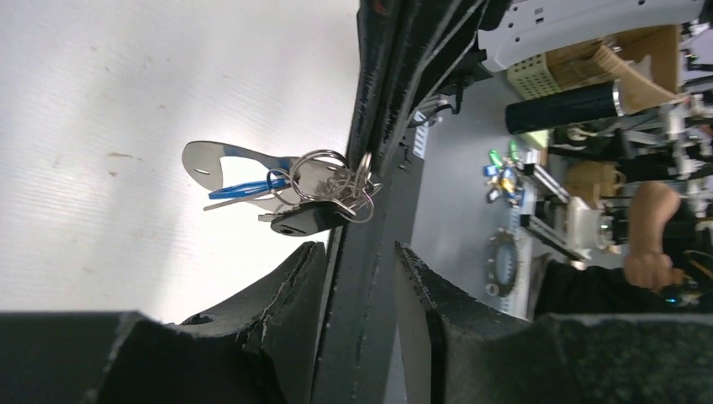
The horizontal offset in the image from the tool tip to the black-tagged key at x=315, y=218 is 2 cm to the left.
In this image, the depth of the black-tagged key at x=315, y=218 is roughly 15 cm.
